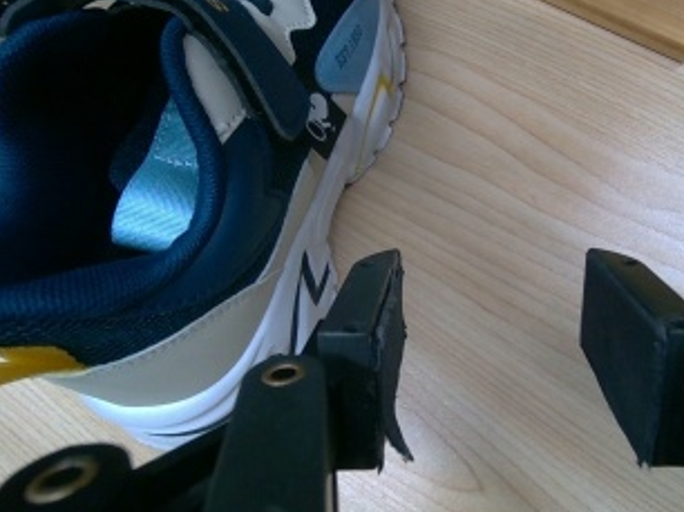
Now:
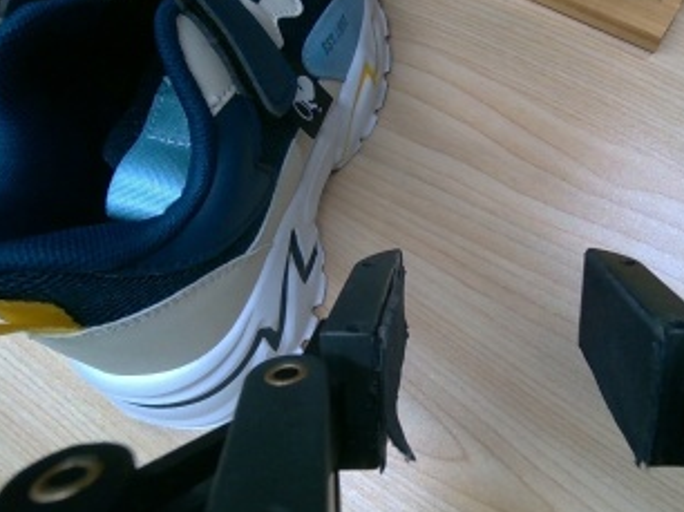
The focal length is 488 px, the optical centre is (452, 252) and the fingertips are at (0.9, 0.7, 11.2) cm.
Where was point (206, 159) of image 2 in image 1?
[215, 190]
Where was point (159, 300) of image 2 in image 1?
[166, 336]
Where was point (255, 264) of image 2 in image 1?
[266, 292]
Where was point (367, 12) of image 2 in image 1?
[383, 20]
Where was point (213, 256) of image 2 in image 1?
[222, 288]
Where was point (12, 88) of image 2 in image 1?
[12, 111]
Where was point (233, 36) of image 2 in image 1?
[243, 57]
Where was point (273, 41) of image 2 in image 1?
[285, 57]
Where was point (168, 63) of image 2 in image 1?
[175, 89]
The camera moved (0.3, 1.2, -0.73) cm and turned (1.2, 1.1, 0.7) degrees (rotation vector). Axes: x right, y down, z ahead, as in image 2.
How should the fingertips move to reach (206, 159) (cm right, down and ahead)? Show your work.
In image 1: (215, 190)
Lens distortion: small
Without the rotation = (215, 190) rotated by (-1.2, -1.1, -0.7) degrees = (203, 203)
Shift in y = 203 − 159 = 44 px
Pixels from centre = 203 − 252 = -49 px
Depth = (focal length × move down − pixels from centre × move ahead) / shift = (488 × 1.2 − (-49) × (-0.73)) / 44 = (585.6 − 35.77) / 44 = 549.83 / 44 = 12.5 cm
Right of the camera = (x − centre x) × depth / focal length = (206 − 452) × 12.5 / 488 = -6.3 cm
Down from the camera = (y − centre y) × depth / focal length = (159 − 252) × 12.5 / 488 = -2.4 cm
Offset = (right, down, depth) − fingertips = (-6.3, -2.4, 12.5) − (0.9, 0.7, 11.2) = (-7.2, -3.1, 1.3) cm
Would closing now pinch that exact spot? no
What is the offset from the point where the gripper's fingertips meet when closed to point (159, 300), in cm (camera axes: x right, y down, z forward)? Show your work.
In image 1: (166, 336)
Lens distortion: small
Without the rotation = (166, 336) rotated by (-1.2, -1.1, -0.7) degrees = (153, 351)
Shift in y = 351 − 300 = 51 px
Pixels from centre = 351 − 252 = 99 px
Depth = (focal length × move down − pixels from centre × move ahead) / shift = (488 × 1.2 − 99 × (-0.73)) / 51 = (585.6 − (-72.27)) / 51 = 657.87 / 51 = 12.9 cm
Right of the camera = (x − centre x) × depth / focal length = (159 − 452) × 12.9 / 488 = -7.7 cm
Down from the camera = (y − centre y) × depth / focal length = (300 − 252) × 12.9 / 488 = 1.3 cm
Offset = (right, down, depth) − fingertips = (-7.7, 1.3, 12.9) − (0.9, 0.7, 11.2) = (-8.6, 0.6, 1.7) cm
Would closing now pinch that exact spot? no
